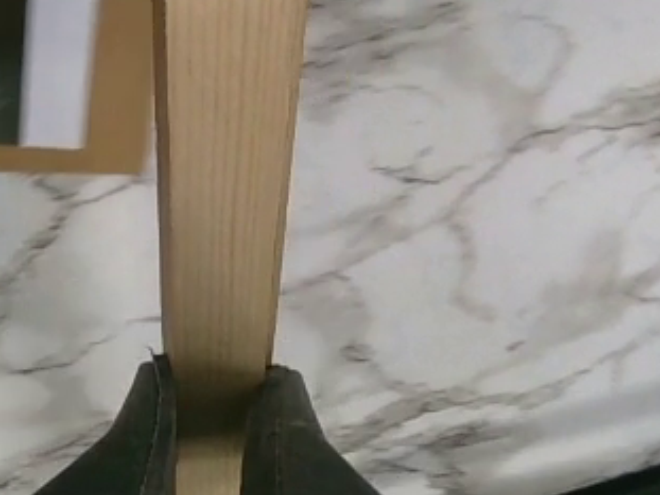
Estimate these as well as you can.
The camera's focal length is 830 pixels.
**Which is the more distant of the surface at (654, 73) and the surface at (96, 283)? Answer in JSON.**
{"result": "surface at (654, 73)"}

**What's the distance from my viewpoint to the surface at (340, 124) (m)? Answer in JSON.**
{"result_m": 0.241}

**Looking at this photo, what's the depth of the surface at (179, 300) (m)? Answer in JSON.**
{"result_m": 0.117}

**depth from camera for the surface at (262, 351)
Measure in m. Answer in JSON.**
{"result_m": 0.125}

